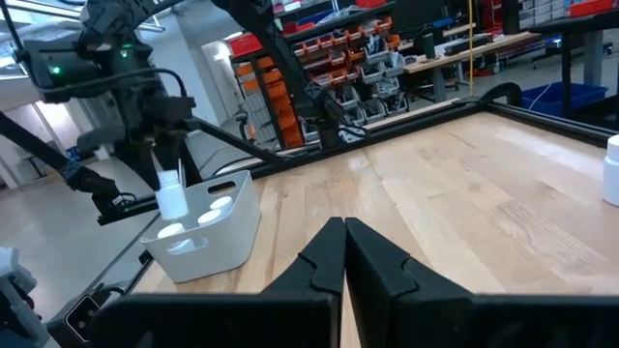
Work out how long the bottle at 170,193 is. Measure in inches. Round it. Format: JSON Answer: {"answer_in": 3}
